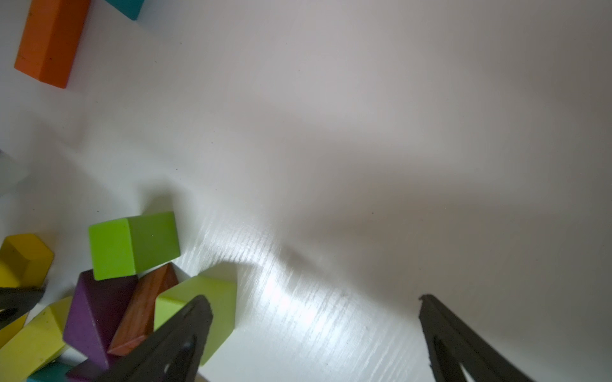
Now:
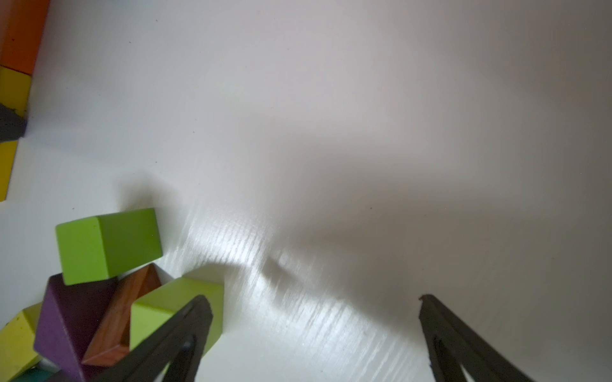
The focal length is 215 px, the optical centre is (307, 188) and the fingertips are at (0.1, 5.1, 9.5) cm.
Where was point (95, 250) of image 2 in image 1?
[124, 249]
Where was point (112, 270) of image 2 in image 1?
[138, 266]
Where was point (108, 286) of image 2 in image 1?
[128, 284]
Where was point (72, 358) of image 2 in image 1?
[98, 348]
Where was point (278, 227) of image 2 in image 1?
[288, 229]
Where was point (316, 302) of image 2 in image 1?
[322, 299]
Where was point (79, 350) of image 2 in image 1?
[105, 341]
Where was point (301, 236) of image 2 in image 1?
[309, 233]
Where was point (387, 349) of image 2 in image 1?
[387, 343]
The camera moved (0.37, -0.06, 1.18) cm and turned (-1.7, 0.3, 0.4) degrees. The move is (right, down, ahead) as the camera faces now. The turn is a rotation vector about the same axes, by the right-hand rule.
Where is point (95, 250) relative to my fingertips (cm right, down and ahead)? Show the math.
Same point in image 1: (124, 249)
Lens distortion: small
Without the rotation = (124, 249) rotated by (1.7, -0.3, -0.4) degrees = (124, 244)
Shift in x = 124 − 95 = 29 px
Pixels from centre = 124 − 307 = -183 px
Depth = (focal length × move right − pixels from centre × move ahead) ÷ shift = (215 × 0.37 − (-183) × 1.18) ÷ 29 = (79.55 − (-215.94)) ÷ 29 = 295.49 ÷ 29 = 10.2 cm
Right of the camera = (x − centre x) × depth ÷ focal length = (95 − 307) × 10.2 ÷ 215 = -10.1 cm
Down from the camera = (y − centre y) × depth ÷ focal length = (250 − 188) × 10.2 ÷ 215 = 2.9 cm
Offset = (right, down, depth) − fingertips = (-10.1, 2.9, 10.2) − (0.1, 5.1, 9.5) = (-10.2, -2.2, 0.7) cm
Between the fingers? no
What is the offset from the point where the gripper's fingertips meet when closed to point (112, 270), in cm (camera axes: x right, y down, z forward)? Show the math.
Same point in image 1: (138, 266)
Lens distortion: small
Without the rotation = (138, 266) rotated by (1.7, -0.3, -0.4) degrees = (138, 260)
Shift in x = 138 − 112 = 26 px
Pixels from centre = 138 − 307 = -169 px
Depth = (focal length × move right − pixels from centre × move ahead) ÷ shift = (215 × 0.37 − (-169) × 1.18) ÷ 26 = (79.55 − (-199.42)) ÷ 26 = 278.97 ÷ 26 = 10.7 cm
Right of the camera ≈ -9.8 cm
Down from the camera ≈ 3.8 cm
Offset = (right, down, depth) − fingertips = (-9.8, 3.8, 10.7) − (0.1, 5.1, 9.5) = (-9.9, -1.3, 1.2) cm
Between the fingers? no
